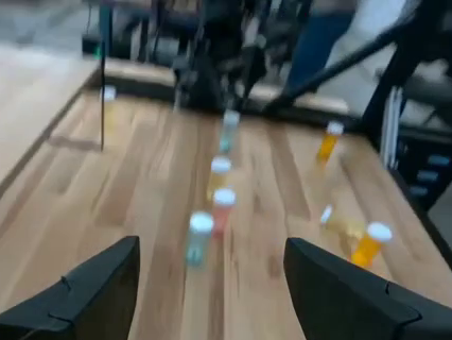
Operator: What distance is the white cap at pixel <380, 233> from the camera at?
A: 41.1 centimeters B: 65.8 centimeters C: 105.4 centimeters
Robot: A
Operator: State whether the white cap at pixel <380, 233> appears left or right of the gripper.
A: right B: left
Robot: A
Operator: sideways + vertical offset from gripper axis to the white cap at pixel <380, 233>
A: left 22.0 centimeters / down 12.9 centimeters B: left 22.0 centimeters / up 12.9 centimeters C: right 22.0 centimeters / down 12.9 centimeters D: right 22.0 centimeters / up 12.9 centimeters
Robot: C
